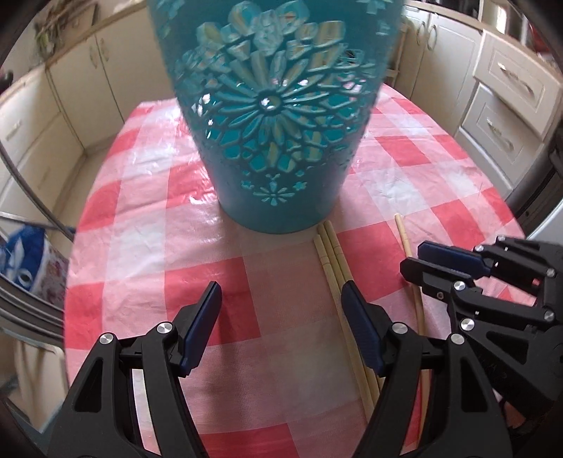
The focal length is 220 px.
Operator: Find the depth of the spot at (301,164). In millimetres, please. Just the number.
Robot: 96
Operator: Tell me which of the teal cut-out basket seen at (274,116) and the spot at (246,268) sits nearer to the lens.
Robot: teal cut-out basket seen at (274,116)
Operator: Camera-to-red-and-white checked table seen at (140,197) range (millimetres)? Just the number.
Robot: 167
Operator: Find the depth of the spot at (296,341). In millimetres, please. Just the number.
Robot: 110
